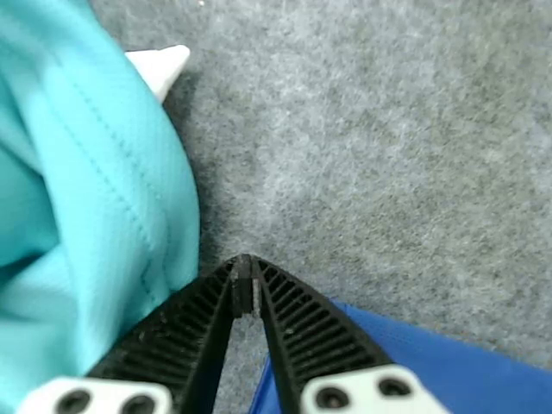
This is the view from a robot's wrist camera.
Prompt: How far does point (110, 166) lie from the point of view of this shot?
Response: Depth: 8.9cm.

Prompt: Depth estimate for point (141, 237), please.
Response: Roughly 9.2cm.

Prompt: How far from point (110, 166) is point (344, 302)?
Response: I get 8.6cm.

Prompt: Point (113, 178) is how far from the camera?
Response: I'd estimate 8.9cm.

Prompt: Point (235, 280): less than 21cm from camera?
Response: yes

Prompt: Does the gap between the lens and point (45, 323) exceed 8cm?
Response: yes

